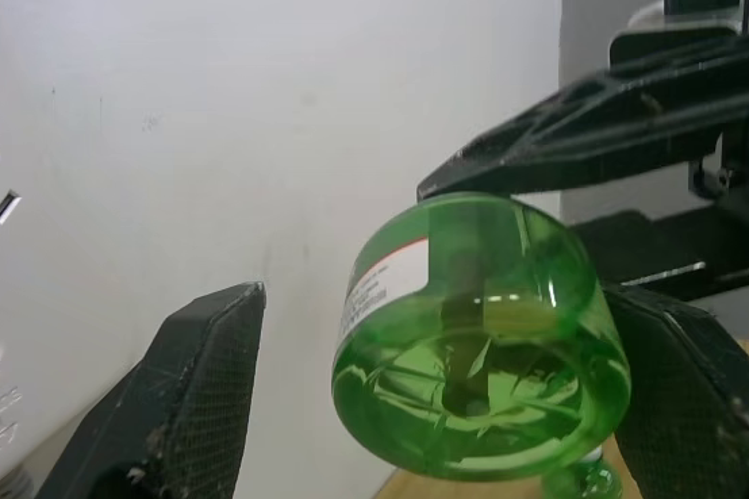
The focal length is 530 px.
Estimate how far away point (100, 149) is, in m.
0.174
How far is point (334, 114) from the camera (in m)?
0.282
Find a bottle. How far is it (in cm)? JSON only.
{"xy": [480, 371], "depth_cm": 7.9}
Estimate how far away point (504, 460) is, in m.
0.086
